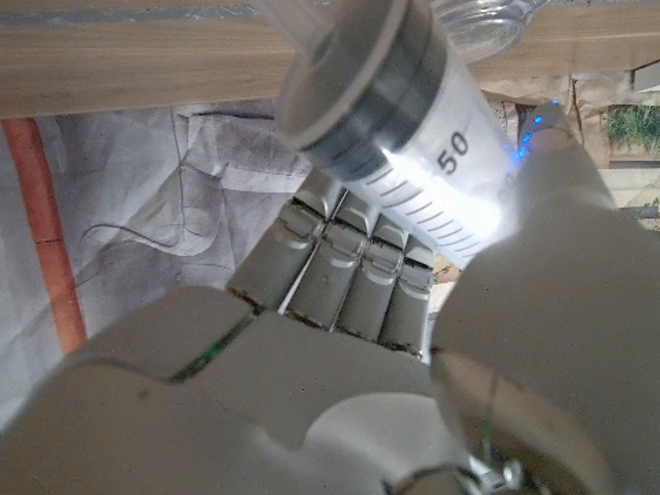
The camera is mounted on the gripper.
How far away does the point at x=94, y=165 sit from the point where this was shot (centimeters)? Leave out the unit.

54.7

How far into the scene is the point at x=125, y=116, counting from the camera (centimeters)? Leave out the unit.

53.8

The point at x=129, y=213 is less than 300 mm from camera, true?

no

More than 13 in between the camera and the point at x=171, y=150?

yes

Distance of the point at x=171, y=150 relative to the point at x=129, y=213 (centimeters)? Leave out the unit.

11.6

